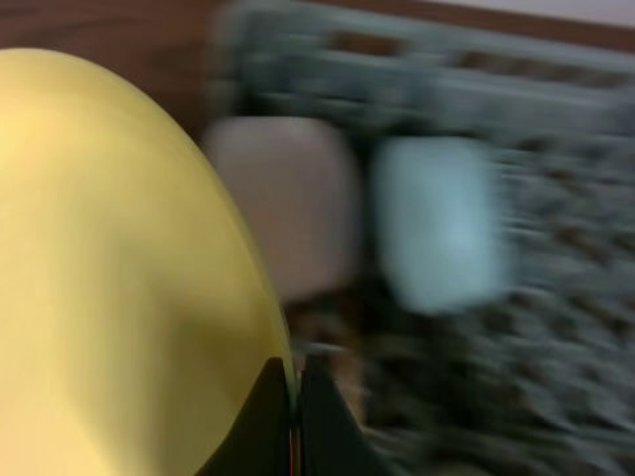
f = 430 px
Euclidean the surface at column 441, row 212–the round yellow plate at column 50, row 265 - 18.9 centimetres
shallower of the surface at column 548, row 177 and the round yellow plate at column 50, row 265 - The round yellow plate at column 50, row 265
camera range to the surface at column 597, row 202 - 38.9 centimetres
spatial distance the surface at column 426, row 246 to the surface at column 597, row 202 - 23.7 centimetres
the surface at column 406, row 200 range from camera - 24.4 centimetres
